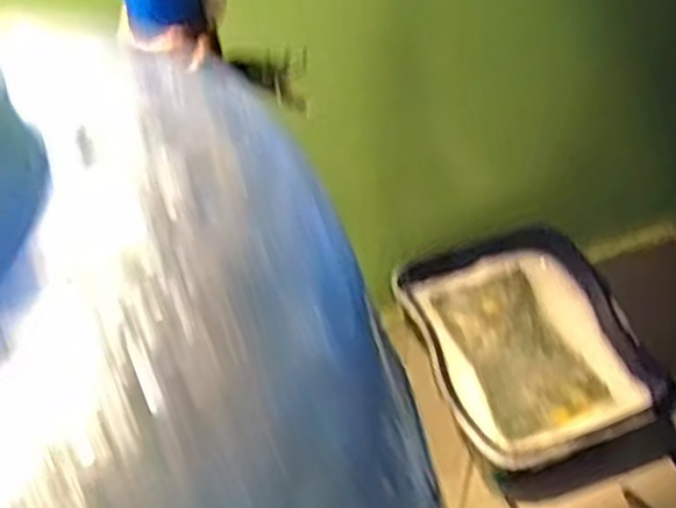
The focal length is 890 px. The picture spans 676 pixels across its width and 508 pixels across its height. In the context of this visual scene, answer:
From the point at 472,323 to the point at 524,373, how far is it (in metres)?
0.064

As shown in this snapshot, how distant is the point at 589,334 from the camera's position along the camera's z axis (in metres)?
0.716

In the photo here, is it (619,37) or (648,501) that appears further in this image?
(619,37)

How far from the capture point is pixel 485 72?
1072 mm

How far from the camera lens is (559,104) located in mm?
1024

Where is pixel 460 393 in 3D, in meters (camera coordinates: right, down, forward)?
(0.094, 0.107, 0.686)

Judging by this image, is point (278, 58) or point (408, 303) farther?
point (408, 303)

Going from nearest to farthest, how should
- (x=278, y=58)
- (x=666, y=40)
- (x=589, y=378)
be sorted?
1. (x=278, y=58)
2. (x=589, y=378)
3. (x=666, y=40)

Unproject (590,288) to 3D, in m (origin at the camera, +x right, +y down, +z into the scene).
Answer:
(0.209, 0.028, 0.731)

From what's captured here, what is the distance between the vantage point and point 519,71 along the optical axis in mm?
1026

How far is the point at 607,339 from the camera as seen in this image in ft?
2.334

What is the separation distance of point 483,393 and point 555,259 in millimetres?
144

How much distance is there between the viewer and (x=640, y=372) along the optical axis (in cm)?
69.3

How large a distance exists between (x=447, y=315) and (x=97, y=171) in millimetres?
576

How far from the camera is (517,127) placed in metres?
1.063

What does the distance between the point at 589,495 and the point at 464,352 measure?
0.480 feet

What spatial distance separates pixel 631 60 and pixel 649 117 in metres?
0.068

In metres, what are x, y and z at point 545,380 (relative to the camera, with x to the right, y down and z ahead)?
(0.160, 0.098, 0.684)

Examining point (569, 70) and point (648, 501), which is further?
point (569, 70)

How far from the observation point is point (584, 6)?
1011 mm

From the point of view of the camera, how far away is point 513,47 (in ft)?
3.315

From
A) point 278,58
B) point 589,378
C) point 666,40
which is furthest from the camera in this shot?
point 666,40

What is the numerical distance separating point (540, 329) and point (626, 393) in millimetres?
86
